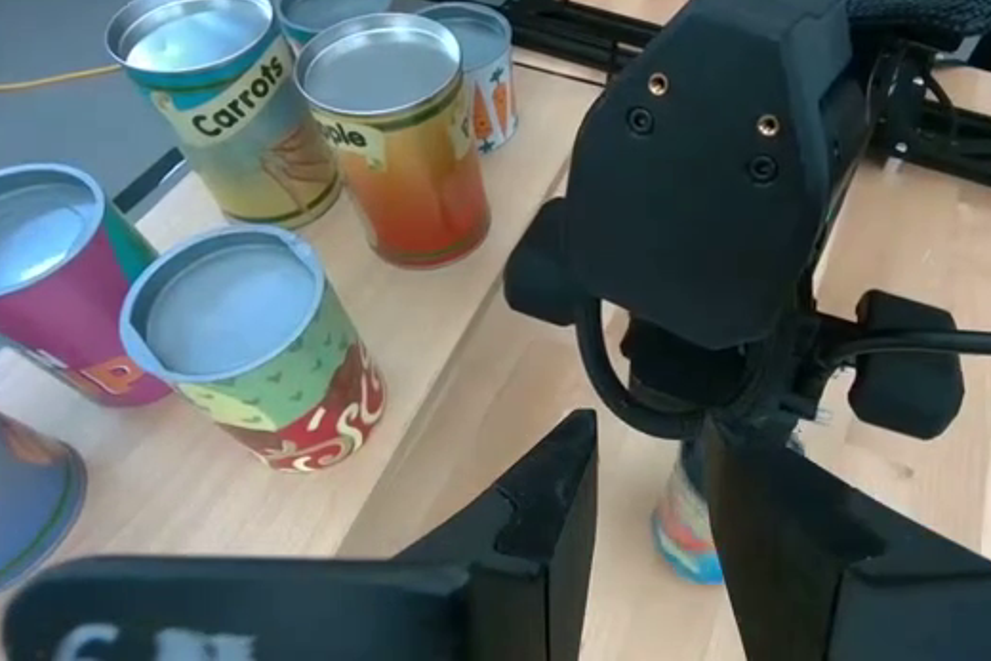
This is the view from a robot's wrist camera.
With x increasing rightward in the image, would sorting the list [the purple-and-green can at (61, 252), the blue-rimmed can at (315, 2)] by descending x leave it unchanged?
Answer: No.
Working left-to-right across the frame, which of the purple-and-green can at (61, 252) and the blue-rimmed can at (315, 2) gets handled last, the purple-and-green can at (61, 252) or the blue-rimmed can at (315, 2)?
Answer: The blue-rimmed can.
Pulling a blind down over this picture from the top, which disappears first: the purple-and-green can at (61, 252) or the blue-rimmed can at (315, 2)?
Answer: The blue-rimmed can.
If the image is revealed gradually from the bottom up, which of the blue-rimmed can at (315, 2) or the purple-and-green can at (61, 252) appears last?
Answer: The blue-rimmed can.
